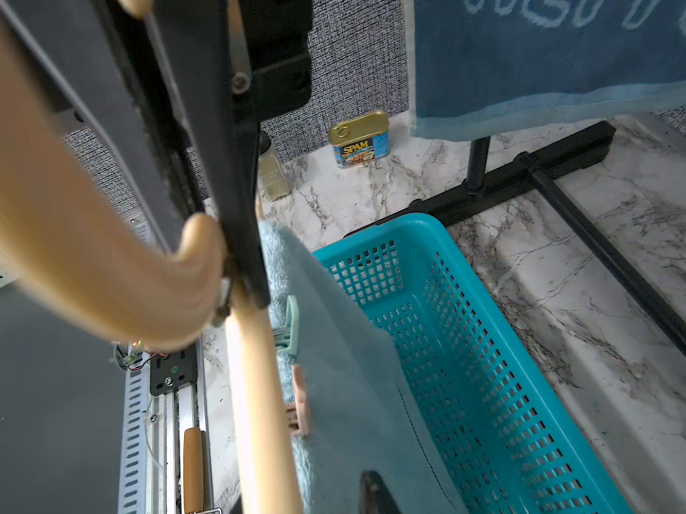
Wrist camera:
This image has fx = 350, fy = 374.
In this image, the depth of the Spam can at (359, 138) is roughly 57.4 cm.
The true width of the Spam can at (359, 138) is 9.2 cm.
